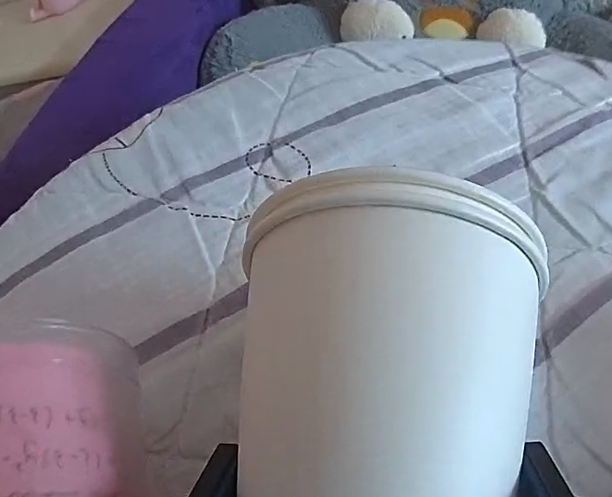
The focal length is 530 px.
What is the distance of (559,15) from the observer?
63.1 cm

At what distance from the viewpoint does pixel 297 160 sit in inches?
8.46

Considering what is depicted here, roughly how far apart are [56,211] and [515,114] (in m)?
0.21

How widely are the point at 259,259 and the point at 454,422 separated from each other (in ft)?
0.17

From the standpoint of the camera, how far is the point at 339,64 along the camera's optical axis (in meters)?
0.26

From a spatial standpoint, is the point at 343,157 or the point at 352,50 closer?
the point at 343,157

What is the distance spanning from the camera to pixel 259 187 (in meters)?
0.21

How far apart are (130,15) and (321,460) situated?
0.71 metres

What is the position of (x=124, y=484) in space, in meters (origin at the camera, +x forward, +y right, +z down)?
(0.104, -0.042, 0.050)

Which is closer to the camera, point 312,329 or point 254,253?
point 312,329

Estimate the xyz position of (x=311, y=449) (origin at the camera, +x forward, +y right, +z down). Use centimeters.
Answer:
(8.9, 0.0, 3.5)

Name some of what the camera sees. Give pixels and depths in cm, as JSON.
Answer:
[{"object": "white paper cup", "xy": [390, 415], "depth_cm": 8.8}]

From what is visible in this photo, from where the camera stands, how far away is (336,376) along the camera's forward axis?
0.302ft

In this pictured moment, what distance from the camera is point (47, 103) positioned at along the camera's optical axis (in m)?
0.54

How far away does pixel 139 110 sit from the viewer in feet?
1.79

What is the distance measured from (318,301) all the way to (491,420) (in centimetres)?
4.0

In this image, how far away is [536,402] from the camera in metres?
0.14
